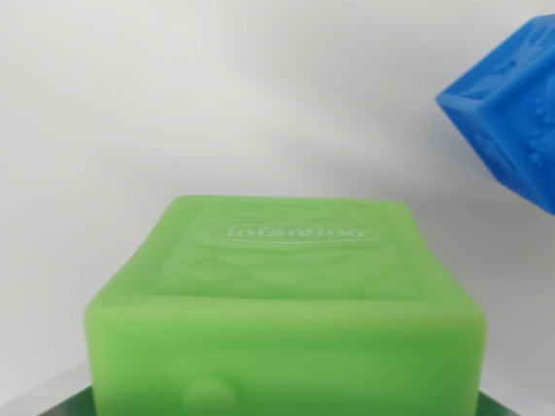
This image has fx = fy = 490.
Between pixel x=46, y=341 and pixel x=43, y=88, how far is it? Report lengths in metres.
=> 0.130 m
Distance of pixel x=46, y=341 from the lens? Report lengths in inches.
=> 10.4 in
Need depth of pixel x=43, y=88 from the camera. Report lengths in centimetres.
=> 22.6 cm
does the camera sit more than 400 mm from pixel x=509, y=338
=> no
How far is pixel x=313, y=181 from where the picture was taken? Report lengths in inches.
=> 9.2 in
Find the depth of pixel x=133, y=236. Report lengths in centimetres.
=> 24.5 cm
